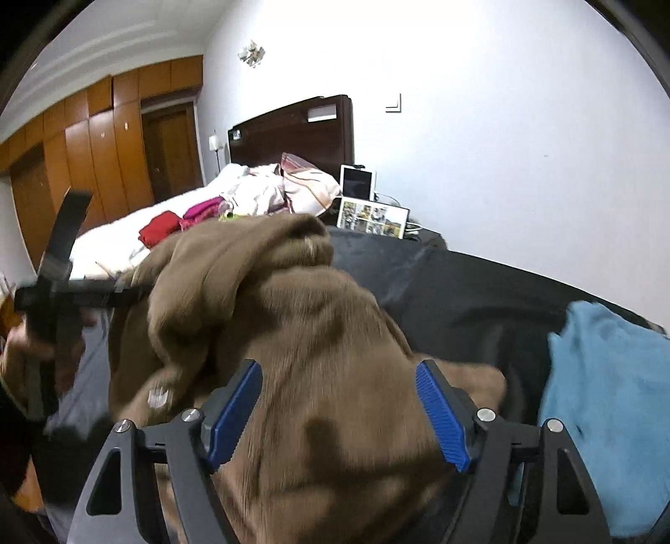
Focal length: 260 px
Distance of the spot at (155, 432) from the lens? Report lengths in meters. -> 0.060 metres
Note to self: check how much farther the spot at (328, 198) is from the camera than the spot at (277, 394). Report lengths in meters. -> 0.947 metres
Need depth of the spot at (295, 160) from the camera. Report lengths in meters. -> 1.351 metres
